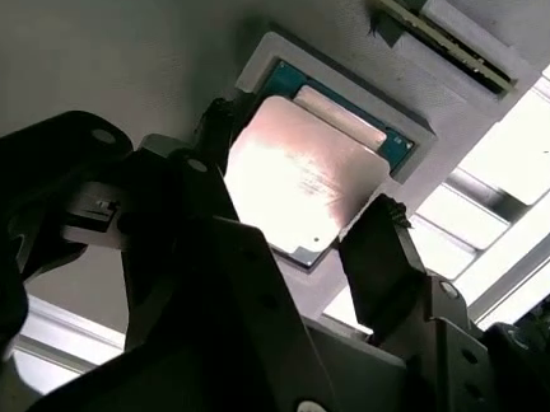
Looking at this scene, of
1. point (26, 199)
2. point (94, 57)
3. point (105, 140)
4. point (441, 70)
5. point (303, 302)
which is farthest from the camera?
point (303, 302)

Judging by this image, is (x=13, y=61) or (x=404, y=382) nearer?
(x=404, y=382)

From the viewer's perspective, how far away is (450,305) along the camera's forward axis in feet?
0.37

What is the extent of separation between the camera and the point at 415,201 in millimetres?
169

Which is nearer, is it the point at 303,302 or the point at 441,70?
the point at 441,70

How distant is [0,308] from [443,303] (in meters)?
0.09

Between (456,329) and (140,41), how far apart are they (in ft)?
0.36

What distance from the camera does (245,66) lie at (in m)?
0.13

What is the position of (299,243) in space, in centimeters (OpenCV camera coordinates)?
(0.8, 1.2, 16.0)

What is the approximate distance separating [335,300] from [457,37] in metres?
0.12

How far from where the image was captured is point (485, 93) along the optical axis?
0.408 feet

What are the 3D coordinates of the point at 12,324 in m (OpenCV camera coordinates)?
(-0.033, 0.015, 0.062)

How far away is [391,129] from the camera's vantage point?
5.62 inches

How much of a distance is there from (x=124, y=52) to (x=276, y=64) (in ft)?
0.15

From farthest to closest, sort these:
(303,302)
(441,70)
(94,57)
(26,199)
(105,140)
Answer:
(303,302)
(94,57)
(441,70)
(105,140)
(26,199)

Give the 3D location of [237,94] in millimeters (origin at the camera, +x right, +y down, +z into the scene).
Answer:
(-11, -33, 149)

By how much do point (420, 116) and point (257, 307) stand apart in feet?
0.32

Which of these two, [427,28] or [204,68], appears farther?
[204,68]

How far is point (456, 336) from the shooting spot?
0.322ft

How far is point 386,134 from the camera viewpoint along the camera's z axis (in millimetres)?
143

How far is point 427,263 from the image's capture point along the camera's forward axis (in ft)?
0.63

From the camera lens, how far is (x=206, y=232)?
0.09m
